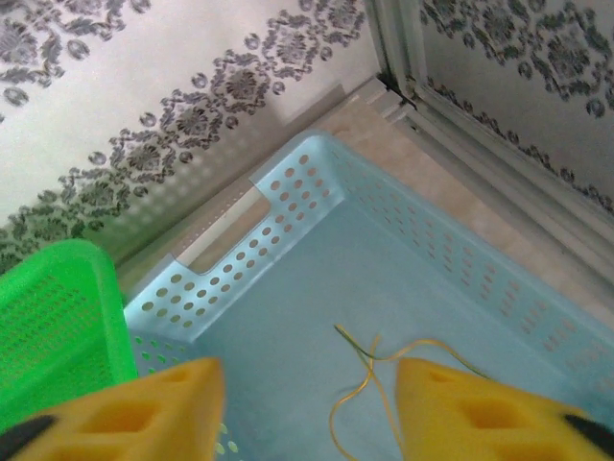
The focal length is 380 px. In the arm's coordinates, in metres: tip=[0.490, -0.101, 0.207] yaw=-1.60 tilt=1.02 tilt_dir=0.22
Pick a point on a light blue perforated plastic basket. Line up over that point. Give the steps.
Light blue perforated plastic basket: at (288, 206)
Where the gripper would land: (416, 422)
Offset right in the picture ~ -0.075 m
Offset up in the picture ~ 0.159 m
Picture right, in the arm's axes = (cos(yaw), sin(yaw)) = (cos(-1.60), sin(-1.60)) = (-0.029, -1.000)
Picture up, in the arm's axes = (-sin(yaw), cos(yaw)) = (1.000, -0.029)
Move = offset right * picture right + offset up * picture up = -0.075 * (-0.029, -1.000) + 0.159 * (1.000, -0.029) = (0.161, 0.070) m
Target = tip + move = (0.490, -0.101) + (0.161, 0.070) = (0.651, -0.031) m
Length of the move = sqrt(0.161**2 + 0.070**2) = 0.176 m
Lined up before the move (within 0.02 m)? 0.176 >= 0.02, so no
